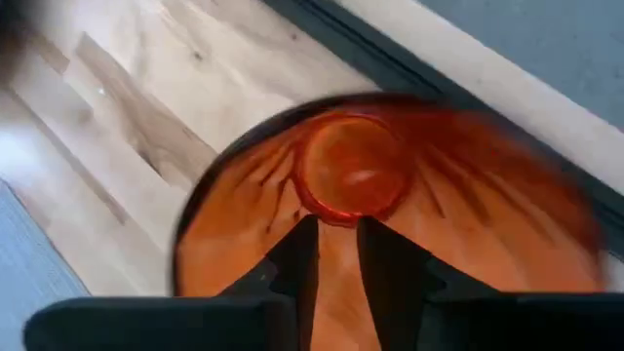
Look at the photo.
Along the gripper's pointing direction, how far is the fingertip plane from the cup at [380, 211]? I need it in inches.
2.5 in ahead.

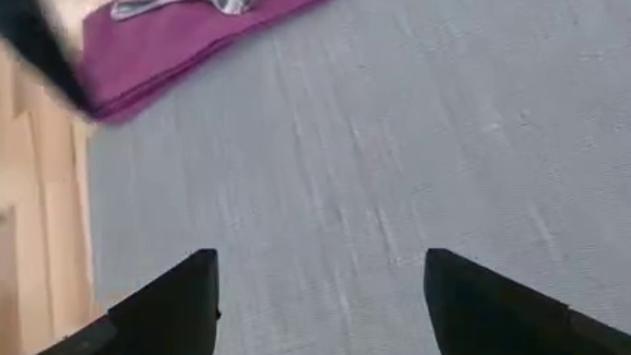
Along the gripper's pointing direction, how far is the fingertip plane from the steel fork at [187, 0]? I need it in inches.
11.6 in ahead.

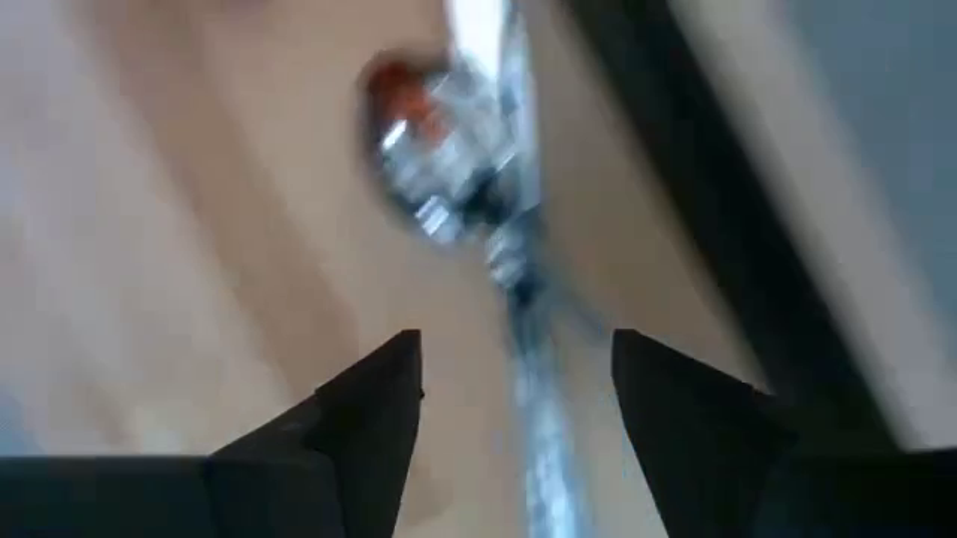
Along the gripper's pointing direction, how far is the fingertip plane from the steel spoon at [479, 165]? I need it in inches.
1.6 in ahead.

